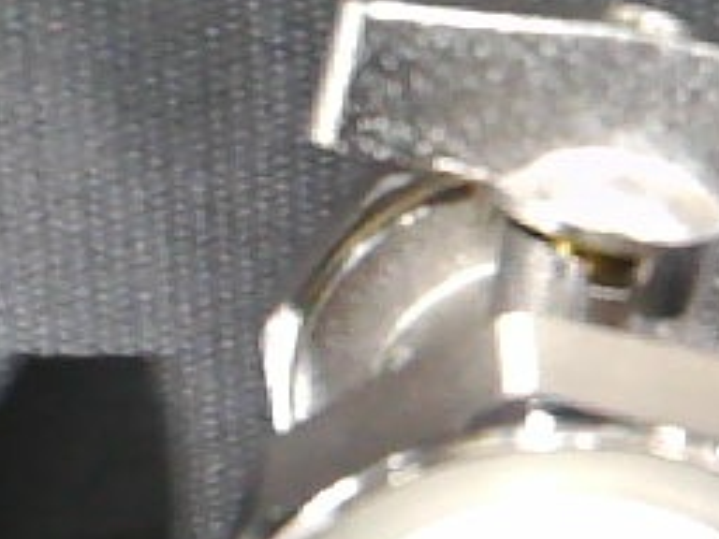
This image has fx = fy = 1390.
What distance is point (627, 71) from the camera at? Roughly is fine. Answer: I'd estimate 11 cm.
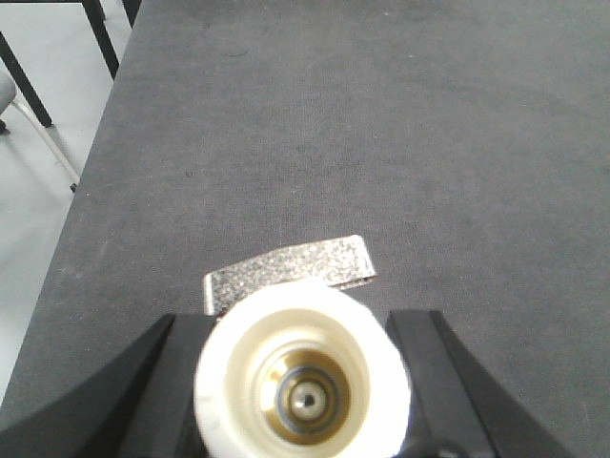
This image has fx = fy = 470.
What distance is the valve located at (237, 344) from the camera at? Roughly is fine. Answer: I'd estimate 10 cm.
